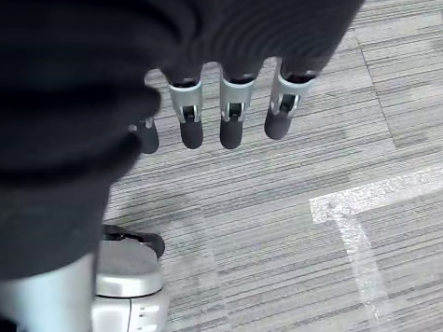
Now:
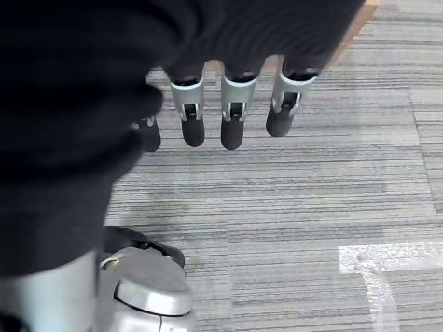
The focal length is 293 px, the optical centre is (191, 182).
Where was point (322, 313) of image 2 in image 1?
[303, 264]
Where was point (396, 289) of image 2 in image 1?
[368, 228]
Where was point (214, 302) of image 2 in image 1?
[201, 276]
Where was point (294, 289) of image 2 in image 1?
[273, 248]
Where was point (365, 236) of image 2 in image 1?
[332, 184]
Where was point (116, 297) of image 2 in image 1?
hidden
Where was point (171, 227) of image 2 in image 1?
[145, 214]
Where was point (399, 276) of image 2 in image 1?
[369, 215]
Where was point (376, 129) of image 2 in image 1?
[328, 77]
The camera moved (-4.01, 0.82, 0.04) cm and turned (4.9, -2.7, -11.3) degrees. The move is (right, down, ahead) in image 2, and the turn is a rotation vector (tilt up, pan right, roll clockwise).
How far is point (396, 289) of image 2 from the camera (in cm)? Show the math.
In image 1: (368, 228)
Lens distortion: small
Without the rotation = (368, 228) rotated by (-4.9, 2.7, 11.3) degrees = (376, 293)
Parallax in x = 376 - 396 = -20 px
Pixels from centre = 376 - 191 = 185 px
Depth = (focal length · move right - pixels from centre · move ahead) / parallax = (293 · (-4.01) - 185 · 0.04) / (-20) = (-1174.93 - 7.4) / (-20) = -1182.33 / (-20) = 59.1 cm
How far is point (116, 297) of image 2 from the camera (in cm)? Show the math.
In image 1: hidden, so can't triangulate
Depth by eye ≈ 26.9 cm
